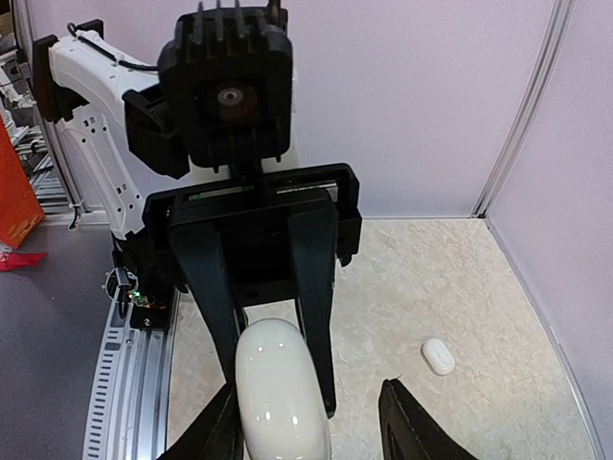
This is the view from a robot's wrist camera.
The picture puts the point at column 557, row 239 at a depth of 545 mm.
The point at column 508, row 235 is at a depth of 709 mm.
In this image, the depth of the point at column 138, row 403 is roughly 386 mm.
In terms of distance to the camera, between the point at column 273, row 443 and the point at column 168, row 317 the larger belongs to the point at column 168, row 317.
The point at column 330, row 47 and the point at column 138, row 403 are 644 mm apart.
